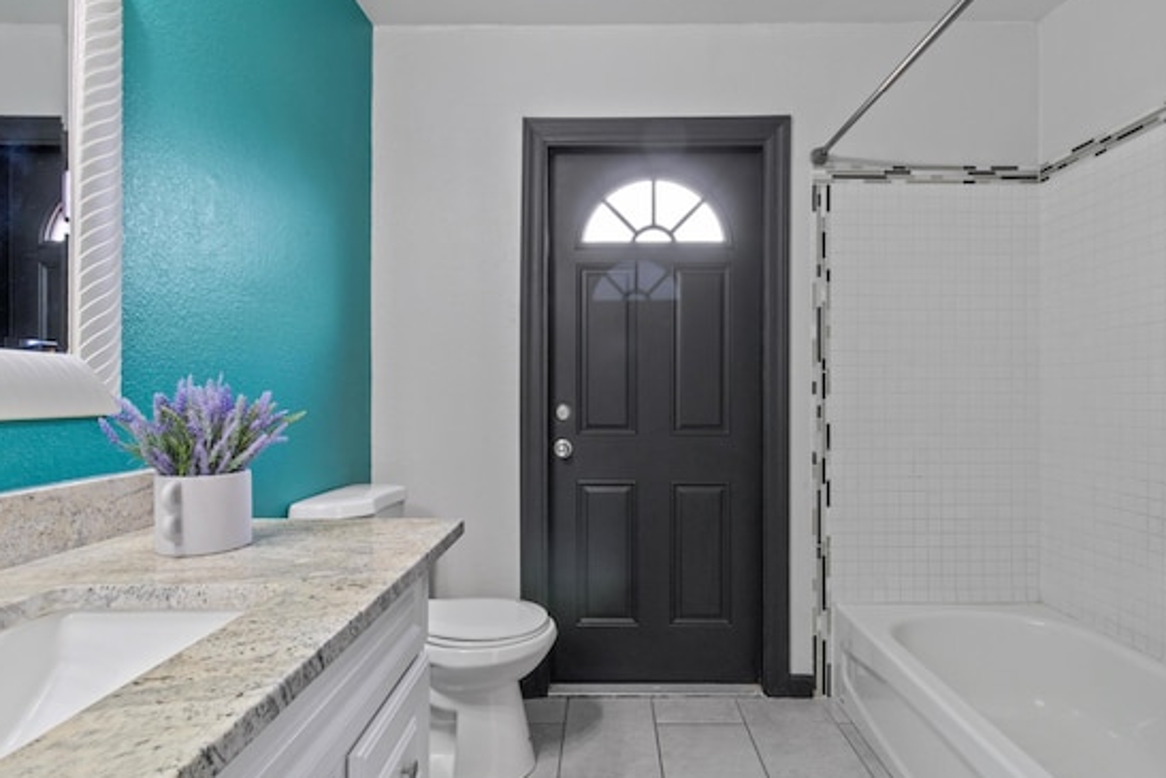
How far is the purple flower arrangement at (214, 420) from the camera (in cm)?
105.4
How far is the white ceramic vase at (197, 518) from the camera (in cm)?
100.6
